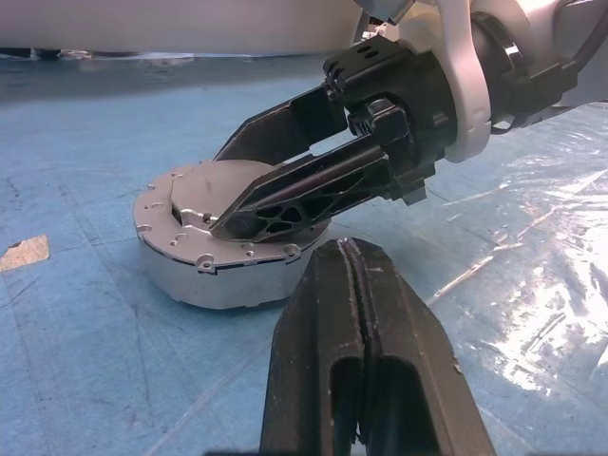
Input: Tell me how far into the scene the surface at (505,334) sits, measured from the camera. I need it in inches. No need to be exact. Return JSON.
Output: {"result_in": 7}
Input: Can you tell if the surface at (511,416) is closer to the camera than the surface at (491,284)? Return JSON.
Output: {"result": true}
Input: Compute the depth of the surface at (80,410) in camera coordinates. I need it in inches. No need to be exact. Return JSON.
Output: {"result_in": 5}
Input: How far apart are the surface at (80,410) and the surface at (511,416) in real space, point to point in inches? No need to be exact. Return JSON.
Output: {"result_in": 6}
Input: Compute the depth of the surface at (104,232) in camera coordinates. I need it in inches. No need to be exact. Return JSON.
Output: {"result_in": 8}
